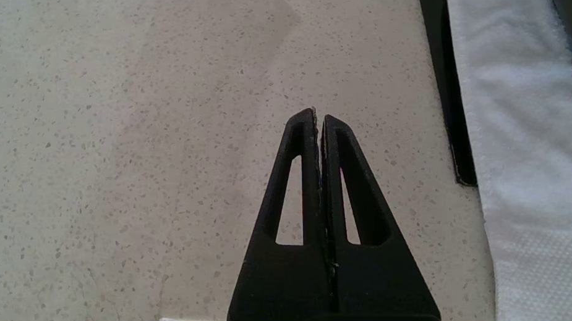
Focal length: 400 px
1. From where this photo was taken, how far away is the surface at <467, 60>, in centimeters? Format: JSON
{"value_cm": 33.0}
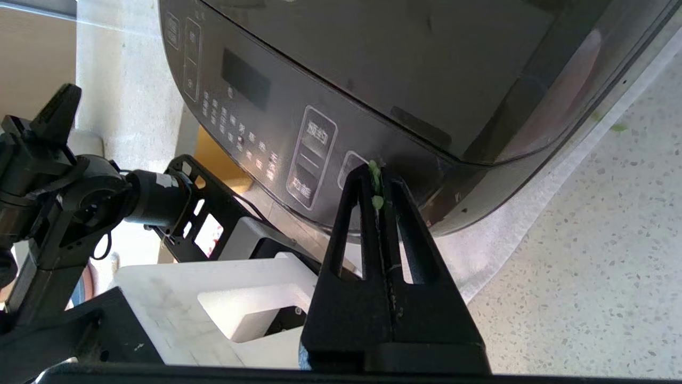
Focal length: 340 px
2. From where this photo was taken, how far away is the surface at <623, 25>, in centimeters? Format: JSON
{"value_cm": 9.3}
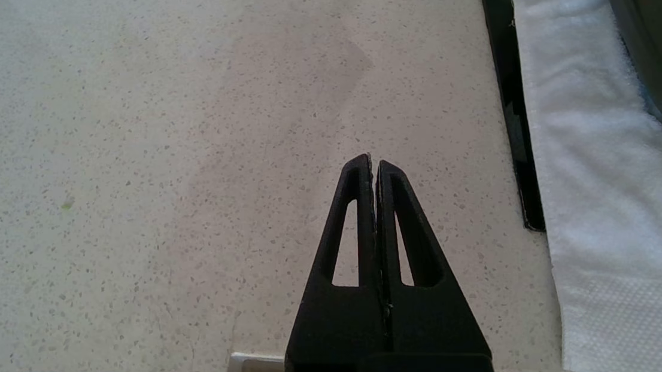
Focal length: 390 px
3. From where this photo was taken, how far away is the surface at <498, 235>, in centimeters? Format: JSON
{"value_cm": 29.0}
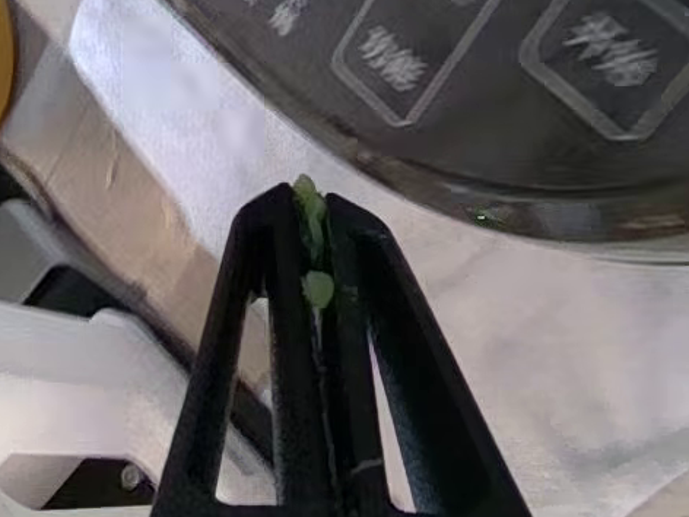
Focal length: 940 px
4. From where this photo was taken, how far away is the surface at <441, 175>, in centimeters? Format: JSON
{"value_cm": 15.8}
